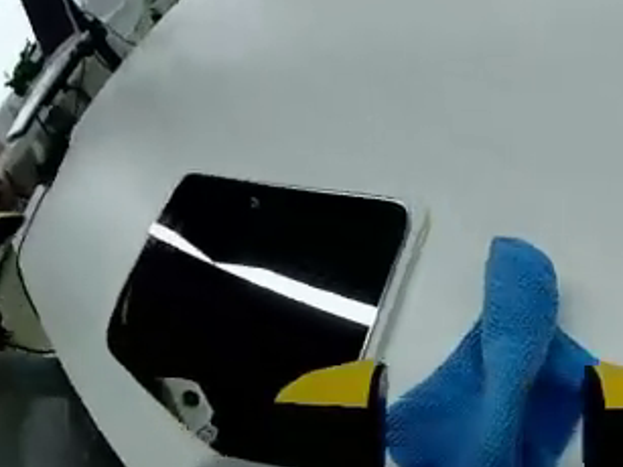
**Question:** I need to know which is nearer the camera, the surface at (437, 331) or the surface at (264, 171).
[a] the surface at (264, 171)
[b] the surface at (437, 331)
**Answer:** [b] the surface at (437, 331)

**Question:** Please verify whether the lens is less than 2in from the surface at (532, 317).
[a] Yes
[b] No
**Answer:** [b] No

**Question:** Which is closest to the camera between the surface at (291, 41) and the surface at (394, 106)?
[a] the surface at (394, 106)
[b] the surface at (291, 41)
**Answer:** [a] the surface at (394, 106)

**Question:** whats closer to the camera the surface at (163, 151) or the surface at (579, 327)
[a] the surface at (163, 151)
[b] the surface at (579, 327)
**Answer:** [b] the surface at (579, 327)

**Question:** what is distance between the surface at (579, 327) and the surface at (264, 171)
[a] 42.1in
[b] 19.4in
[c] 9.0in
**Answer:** [c] 9.0in

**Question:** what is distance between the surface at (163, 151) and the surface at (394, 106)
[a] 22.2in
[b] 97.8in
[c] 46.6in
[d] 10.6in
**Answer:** [d] 10.6in

